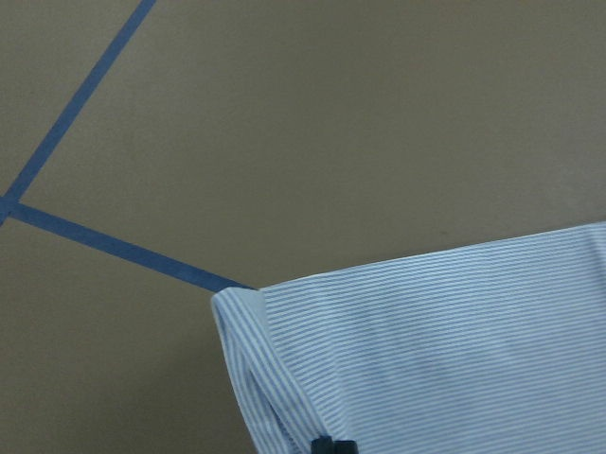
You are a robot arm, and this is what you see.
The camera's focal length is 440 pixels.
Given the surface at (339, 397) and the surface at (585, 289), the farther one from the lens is the surface at (585, 289).
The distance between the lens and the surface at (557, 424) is 232 mm.
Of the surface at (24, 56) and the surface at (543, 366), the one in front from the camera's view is the surface at (543, 366).
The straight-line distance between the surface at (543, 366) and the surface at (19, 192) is 322 mm.
